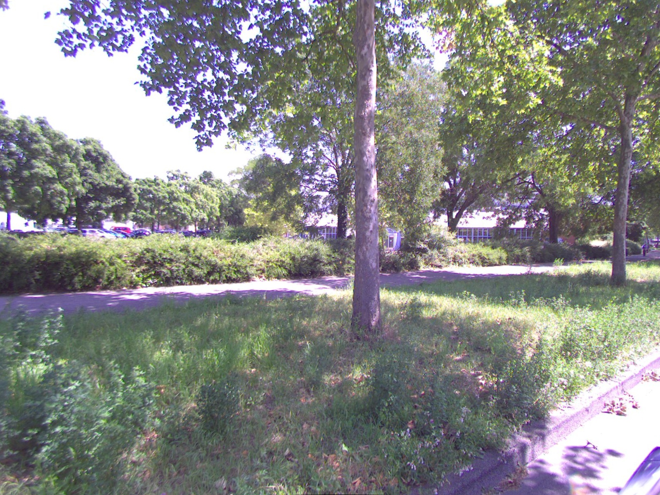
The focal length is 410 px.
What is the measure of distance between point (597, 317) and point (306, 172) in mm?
12445

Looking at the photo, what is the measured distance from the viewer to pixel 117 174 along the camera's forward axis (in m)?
38.6

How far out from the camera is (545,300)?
836 centimetres

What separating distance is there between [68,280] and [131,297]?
180 cm

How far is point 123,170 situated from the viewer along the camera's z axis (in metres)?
40.0

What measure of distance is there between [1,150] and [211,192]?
143ft

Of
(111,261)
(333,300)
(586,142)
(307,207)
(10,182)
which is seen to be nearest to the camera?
(333,300)

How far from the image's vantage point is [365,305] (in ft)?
26.1

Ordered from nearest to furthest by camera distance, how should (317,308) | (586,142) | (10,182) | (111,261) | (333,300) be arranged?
(317,308), (333,300), (111,261), (586,142), (10,182)

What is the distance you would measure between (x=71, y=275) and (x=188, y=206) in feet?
160

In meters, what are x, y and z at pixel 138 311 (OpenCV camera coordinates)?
(-3.04, 0.98, 6.62)

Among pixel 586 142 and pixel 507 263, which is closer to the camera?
pixel 586 142

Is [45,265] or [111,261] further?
[111,261]

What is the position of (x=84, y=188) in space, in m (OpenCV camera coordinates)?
(-21.07, -4.90, 35.79)

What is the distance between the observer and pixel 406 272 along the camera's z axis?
16.6 m

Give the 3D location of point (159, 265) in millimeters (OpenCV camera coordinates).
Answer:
(-4579, 451, 11139)

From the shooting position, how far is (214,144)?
7.70m

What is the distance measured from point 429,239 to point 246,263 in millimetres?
10262

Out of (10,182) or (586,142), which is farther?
(10,182)

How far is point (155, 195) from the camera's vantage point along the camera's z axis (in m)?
52.6

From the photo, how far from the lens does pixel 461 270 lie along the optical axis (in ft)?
58.7

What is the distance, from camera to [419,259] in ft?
64.7

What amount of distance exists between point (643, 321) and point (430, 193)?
41.6 feet
